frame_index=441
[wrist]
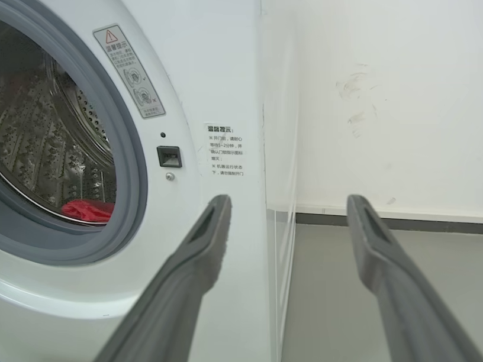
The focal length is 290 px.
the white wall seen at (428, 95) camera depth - 71.8 cm
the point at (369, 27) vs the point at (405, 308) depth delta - 63.6 cm
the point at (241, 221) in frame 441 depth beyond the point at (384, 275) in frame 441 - 22.2 cm
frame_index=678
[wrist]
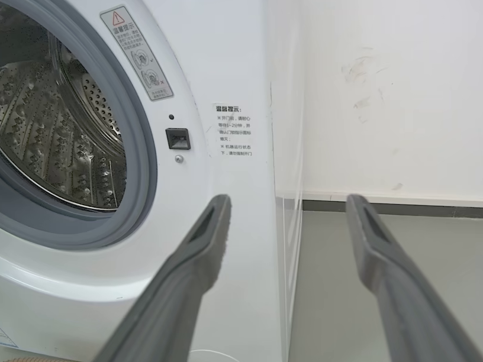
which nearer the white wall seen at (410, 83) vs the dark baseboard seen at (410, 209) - The white wall
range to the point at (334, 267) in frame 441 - 79.0 cm
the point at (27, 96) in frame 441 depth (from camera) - 67.2 cm
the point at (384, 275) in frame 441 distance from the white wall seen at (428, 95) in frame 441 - 83.0 cm
